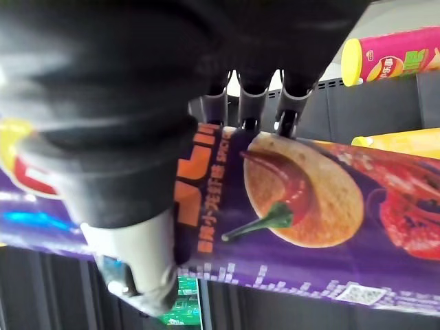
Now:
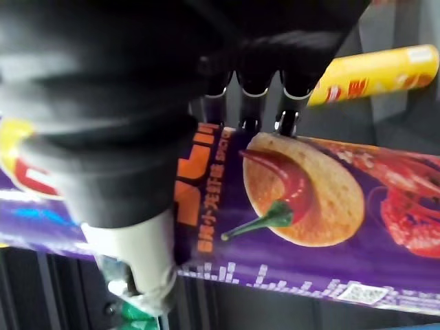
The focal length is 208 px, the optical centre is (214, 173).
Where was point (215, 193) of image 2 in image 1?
moved
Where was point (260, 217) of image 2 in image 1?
moved
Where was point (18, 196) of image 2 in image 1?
moved
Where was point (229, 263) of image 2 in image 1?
moved
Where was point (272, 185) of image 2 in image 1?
moved
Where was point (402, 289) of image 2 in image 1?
moved
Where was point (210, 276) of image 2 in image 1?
on the gripper
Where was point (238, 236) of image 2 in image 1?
moved
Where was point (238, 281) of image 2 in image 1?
on the gripper
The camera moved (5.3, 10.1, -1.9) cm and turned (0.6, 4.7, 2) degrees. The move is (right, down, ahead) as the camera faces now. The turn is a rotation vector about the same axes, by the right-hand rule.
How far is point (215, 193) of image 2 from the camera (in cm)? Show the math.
In image 1: it moved, so can't triangulate
Depth ≈ 9.1 cm
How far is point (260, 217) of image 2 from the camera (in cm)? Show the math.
In image 1: it moved, so can't triangulate
Depth ≈ 8.7 cm
